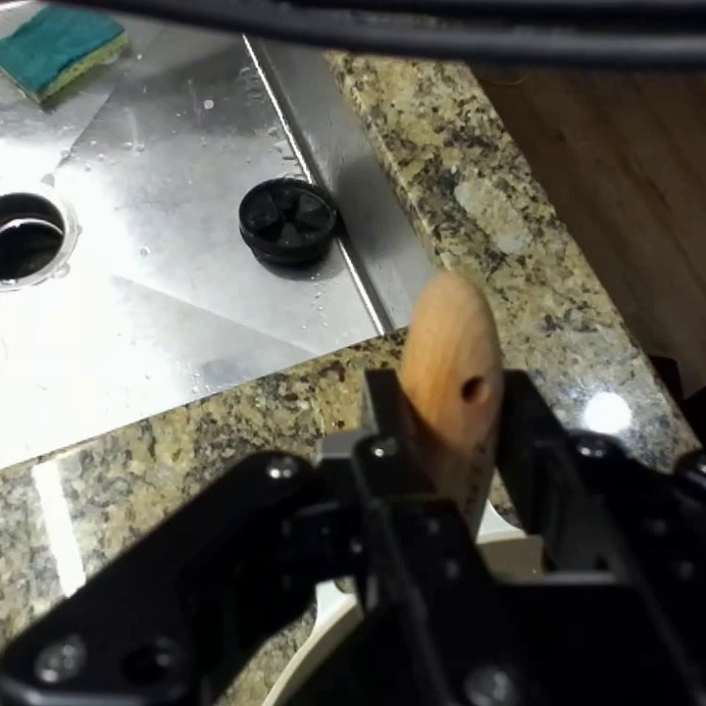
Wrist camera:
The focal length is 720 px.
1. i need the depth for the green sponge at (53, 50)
67.7 centimeters
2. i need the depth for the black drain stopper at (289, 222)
61.8 centimeters
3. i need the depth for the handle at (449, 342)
15.2 centimeters
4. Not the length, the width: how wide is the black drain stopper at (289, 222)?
8.7 centimeters
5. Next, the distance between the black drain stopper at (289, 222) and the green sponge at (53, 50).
29.0 centimeters
